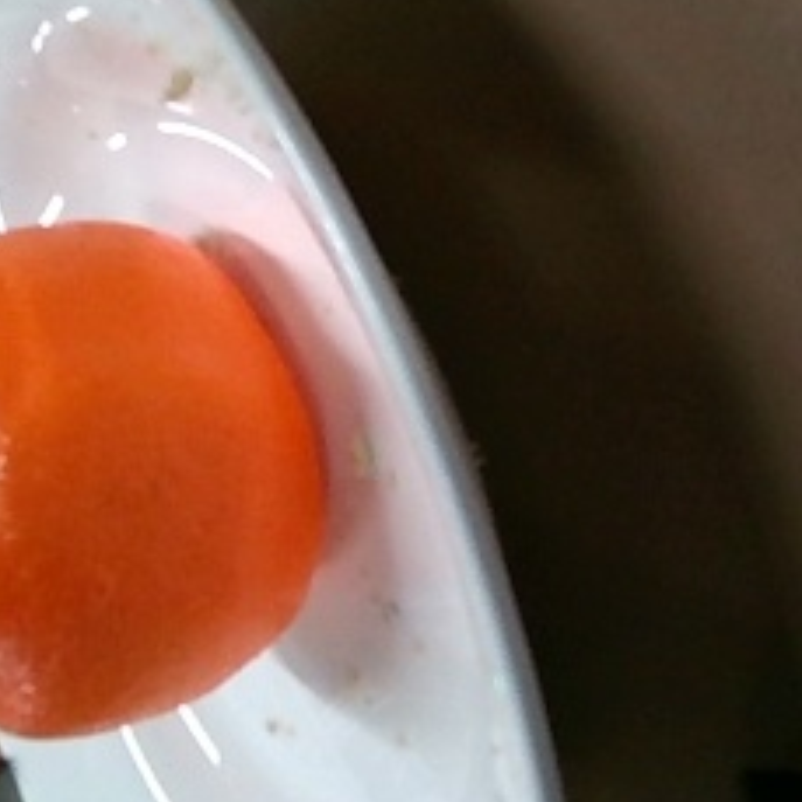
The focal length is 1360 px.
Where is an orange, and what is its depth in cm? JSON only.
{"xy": [82, 436], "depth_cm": 16.3}
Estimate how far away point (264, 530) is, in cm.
17.8
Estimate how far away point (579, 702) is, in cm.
17.4
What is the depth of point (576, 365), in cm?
15.6
